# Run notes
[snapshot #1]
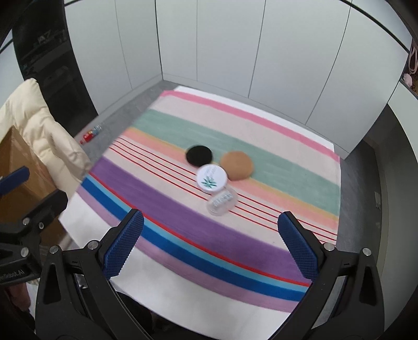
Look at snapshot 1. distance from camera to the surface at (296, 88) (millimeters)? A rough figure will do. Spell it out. Eight hundred forty-five millimetres.
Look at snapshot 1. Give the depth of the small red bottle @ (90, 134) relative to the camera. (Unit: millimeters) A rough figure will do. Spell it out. Nine hundred forty-four millimetres.
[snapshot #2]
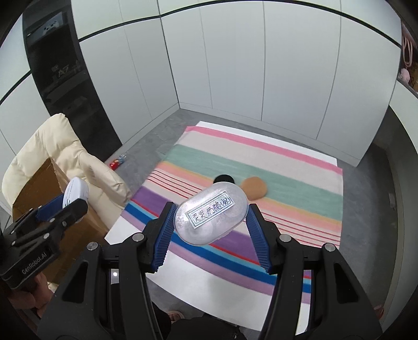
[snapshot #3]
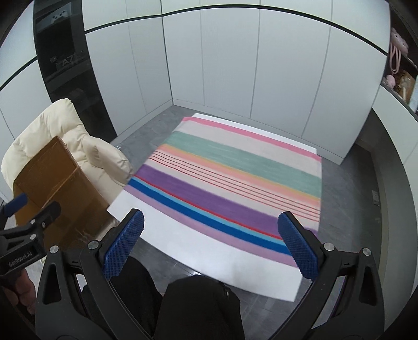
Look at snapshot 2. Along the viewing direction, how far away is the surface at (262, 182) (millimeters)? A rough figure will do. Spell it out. Three hundred ninety-nine millimetres.
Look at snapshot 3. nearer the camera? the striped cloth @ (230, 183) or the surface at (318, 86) The striped cloth @ (230, 183).
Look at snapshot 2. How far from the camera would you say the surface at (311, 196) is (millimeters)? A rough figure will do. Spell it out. Three hundred sixty-six millimetres.
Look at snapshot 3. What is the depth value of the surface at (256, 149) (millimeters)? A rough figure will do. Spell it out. Five hundred forty-four millimetres.
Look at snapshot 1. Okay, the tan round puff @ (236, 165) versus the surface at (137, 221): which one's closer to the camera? The surface at (137, 221).
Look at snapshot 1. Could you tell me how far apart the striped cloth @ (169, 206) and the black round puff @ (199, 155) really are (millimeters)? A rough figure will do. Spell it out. One hundred nineteen millimetres.
